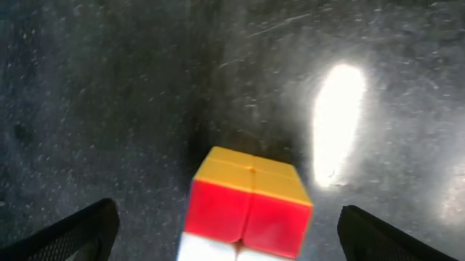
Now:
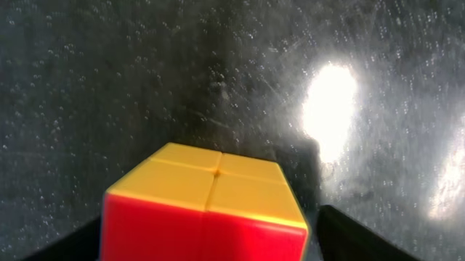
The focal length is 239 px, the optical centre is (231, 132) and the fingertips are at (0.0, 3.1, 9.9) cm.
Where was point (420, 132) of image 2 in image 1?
[399, 144]
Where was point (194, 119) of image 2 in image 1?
[232, 130]
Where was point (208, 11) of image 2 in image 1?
[246, 53]
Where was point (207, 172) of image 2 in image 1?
[246, 168]
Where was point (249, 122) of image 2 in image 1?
[272, 134]
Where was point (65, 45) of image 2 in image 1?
[140, 75]
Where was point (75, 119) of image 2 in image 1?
[145, 128]
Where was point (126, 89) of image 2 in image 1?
[183, 107]
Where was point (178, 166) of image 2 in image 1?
[227, 164]
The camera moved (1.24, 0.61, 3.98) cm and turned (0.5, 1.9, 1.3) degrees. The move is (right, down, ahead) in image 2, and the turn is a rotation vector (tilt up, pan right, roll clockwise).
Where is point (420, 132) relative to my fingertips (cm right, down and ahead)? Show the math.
In image 1: (399, 144)
Lens distortion: small
Without the rotation = (399, 144) rotated by (-0.5, -1.9, -1.3) degrees = (388, 142)
Disparity in x = 388 − 420 = -32 px
Pixels from centre = 388 − 231 = 157 px
Depth = (focal length × move right − pixels from centre × move ahead) / disparity = (239 × 1.24 − 157 × 3.98) / (-32) = (296.36 − 624.86) / (-32) = -328.5 / (-32) = 10.3 cm
Right of the camera ≈ 8.3 cm
Down from the camera ≈ 0.0 cm
From the fingertips = (right, down, depth) − fingertips = (8.3, 0.0, 10.3) − (0.0, 3.1, 9.9) = (8.3, -3.1, 0.4) cm
Is that point where the fingertips would close? no
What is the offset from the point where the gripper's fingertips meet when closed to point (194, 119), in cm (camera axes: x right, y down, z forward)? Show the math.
In image 1: (232, 130)
Lens distortion: small
Without the rotation = (232, 130) rotated by (-0.5, -1.9, -1.3) degrees = (224, 132)
Disparity in x = 224 − 194 = 30 px
Pixels from centre = 224 − 231 = -7 px
Depth = (focal length × move right − pixels from centre × move ahead) / disparity = (239 × 1.24 − (-7) × 3.98) / 30 = (296.36 − (-27.86)) / 30 = 324.22 / 30 = 10.8 cm
Right of the camera = (x − centre x) × depth / focal length = (194 − 231) × 10.8 / 239 = -1.7 cm
Down from the camera = (y − centre y) × depth / focal length = (119 − 132) × 10.8 / 239 = -0.6 cm
From the fingertips = (right, down, depth) − fingertips = (-1.7, -0.6, 10.8) − (0.0, 3.1, 9.9) = (-1.7, -3.7, 0.9) cm
Is that point where the fingertips would close? no
